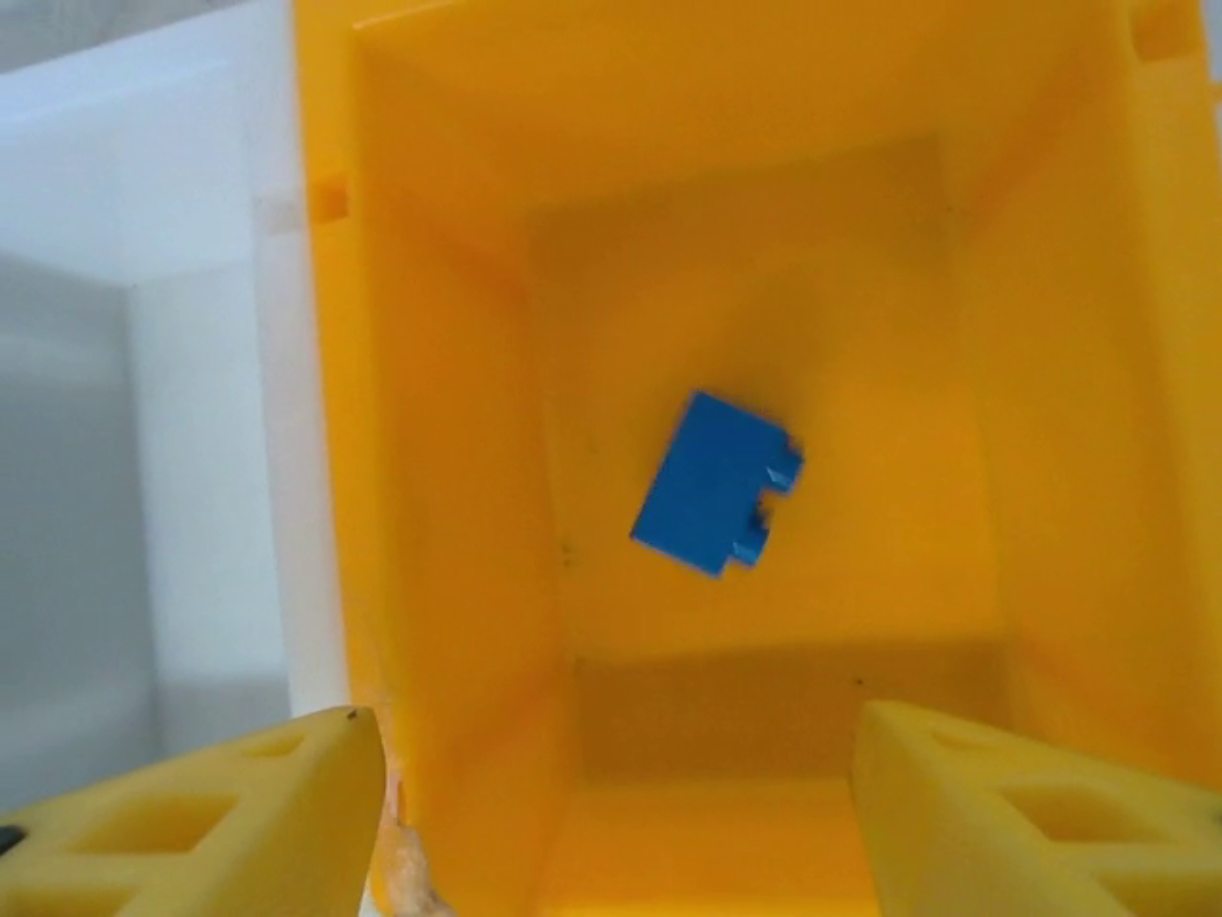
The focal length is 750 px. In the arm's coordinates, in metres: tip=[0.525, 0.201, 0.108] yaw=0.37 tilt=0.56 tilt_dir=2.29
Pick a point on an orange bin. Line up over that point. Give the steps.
Orange bin: at (449, 478)
Spot straight below the gripper: (686, 635)
Offset right in the image ~ -0.034 m
Offset up in the image ~ 0.035 m
Image right, in the arm's axes = (cos(yaw), sin(yaw)) = (cos(0.37), sin(0.37)) = (0.932, 0.362)
Image up, in the arm's axes = (-sin(yaw), cos(yaw)) = (-0.362, 0.932)
Move = offset right * image right + offset up * image up = -0.034 * (0.932, 0.362) + 0.035 * (-0.362, 0.932) = (-0.044, 0.020) m
Target = tip + move = (0.525, 0.201) + (-0.044, 0.020) = (0.481, 0.221) m
Length of the move = sqrt((-0.044)**2 + 0.020**2) = 0.048 m
Already lined up (within 0.02 m)? 0.048 >= 0.02, so no
